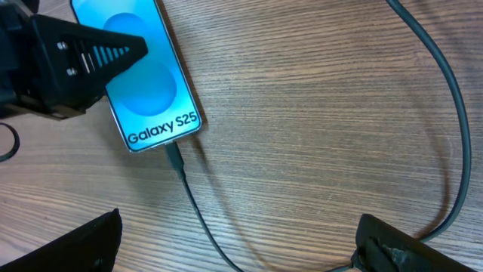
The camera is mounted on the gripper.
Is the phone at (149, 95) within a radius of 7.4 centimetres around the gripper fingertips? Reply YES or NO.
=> NO
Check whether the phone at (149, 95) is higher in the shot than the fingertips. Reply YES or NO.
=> YES
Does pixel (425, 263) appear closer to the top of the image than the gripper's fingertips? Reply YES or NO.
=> NO
